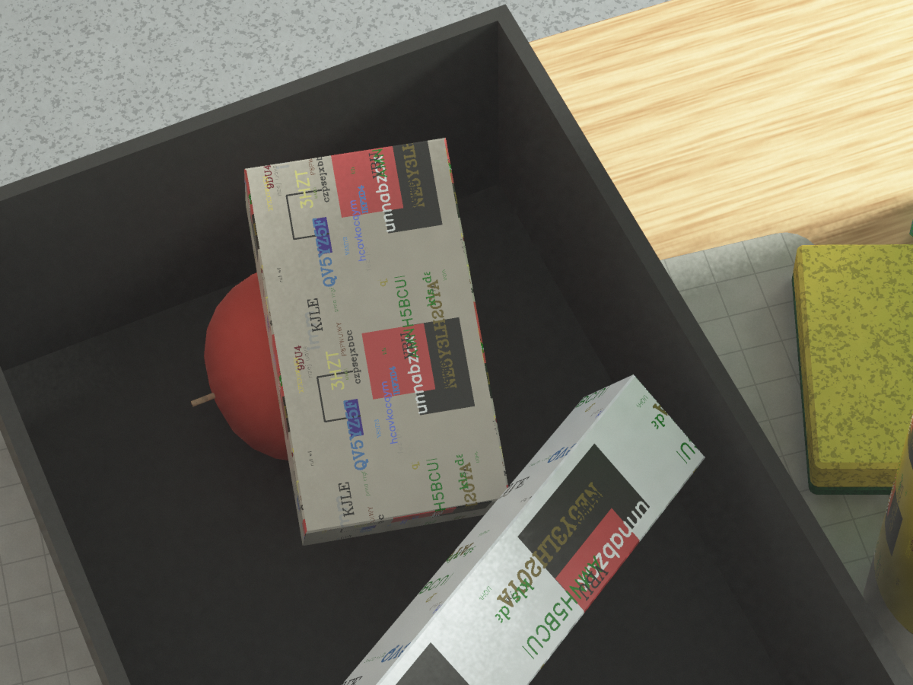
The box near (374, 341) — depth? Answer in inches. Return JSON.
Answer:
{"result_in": 35.7}
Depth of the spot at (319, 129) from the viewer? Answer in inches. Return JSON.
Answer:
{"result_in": 40.2}
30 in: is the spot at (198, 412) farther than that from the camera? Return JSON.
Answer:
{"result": true}
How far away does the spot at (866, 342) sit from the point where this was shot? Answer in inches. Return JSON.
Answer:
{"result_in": 40.8}
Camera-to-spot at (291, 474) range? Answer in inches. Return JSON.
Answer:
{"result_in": 37.3}
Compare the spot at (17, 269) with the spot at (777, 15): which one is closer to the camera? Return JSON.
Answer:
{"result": "spot at (17, 269)"}
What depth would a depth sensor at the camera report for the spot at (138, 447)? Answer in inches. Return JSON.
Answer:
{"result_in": 41.0}
